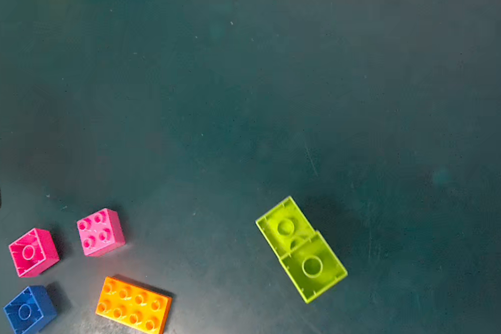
With pixel rows counted downward from the top edge, which has the larger row number, the blue lego brick at (31, 312) or the lime green brick at (283, 225)? Return JSON.
Answer: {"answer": "the blue lego brick"}
Is it wrong to say the lime green brick at (283, 225) isn't to the right of the blue lego brick at (31, 312)? Return JSON.
Answer: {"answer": "yes"}
After a horizontal flip of the picture, would the blue lego brick at (31, 312) sit further to the right or left than the lime green brick at (283, 225)? Return JSON.
Answer: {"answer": "right"}
